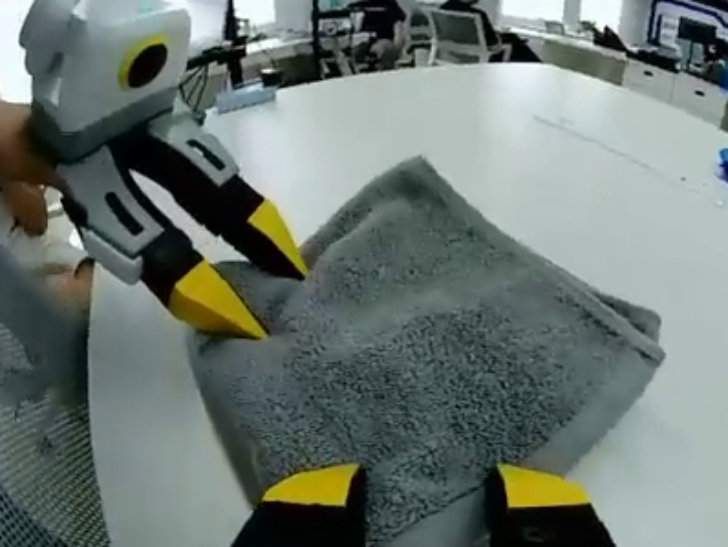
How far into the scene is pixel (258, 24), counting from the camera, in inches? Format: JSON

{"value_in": 145.1}

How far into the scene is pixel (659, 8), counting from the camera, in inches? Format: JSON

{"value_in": 156.5}

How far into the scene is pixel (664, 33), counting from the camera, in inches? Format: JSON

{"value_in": 162.6}

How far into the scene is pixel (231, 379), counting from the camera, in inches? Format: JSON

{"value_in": 6.0}

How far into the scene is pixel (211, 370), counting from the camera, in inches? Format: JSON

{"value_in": 6.4}

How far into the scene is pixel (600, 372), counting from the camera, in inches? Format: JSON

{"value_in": 4.8}

